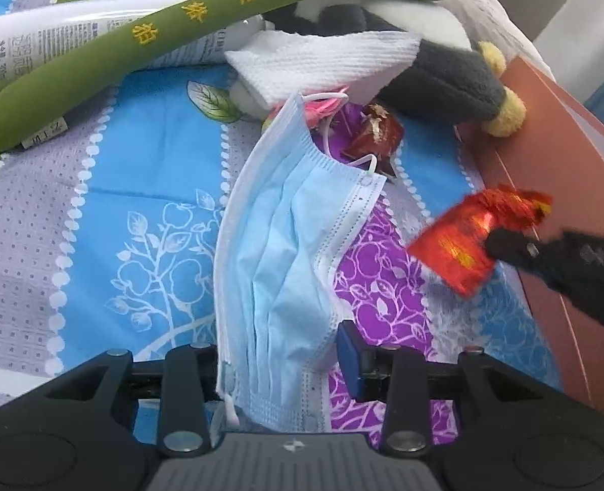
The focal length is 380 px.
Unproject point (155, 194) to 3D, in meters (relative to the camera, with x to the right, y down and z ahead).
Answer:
(-0.078, -0.027, 0.191)

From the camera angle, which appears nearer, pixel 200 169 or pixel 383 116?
pixel 200 169

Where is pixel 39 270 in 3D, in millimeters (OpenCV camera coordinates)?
(-114, 11, 136)

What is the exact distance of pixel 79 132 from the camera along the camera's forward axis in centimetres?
19.1

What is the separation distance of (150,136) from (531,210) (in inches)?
8.97

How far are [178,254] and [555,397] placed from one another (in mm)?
165

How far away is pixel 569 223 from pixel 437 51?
18.0 cm

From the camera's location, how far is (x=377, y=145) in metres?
0.28

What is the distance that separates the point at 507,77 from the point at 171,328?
0.39 m

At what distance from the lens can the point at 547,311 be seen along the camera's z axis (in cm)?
25.6

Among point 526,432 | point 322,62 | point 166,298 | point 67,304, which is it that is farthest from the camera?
point 322,62

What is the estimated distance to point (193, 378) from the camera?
8.4 cm

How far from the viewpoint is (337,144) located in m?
0.28

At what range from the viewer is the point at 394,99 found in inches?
12.39

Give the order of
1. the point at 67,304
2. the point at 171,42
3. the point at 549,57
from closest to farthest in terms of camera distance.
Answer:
the point at 67,304 → the point at 171,42 → the point at 549,57

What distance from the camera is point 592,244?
0.385 feet

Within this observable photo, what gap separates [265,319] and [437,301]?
0.13 meters

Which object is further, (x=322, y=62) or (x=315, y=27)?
(x=315, y=27)

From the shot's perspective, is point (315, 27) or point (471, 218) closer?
point (471, 218)

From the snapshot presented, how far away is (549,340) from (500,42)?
24.15 inches

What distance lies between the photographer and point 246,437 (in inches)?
2.42

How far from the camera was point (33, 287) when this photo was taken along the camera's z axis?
0.428ft

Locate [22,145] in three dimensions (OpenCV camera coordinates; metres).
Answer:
(-0.164, -0.058, 0.172)
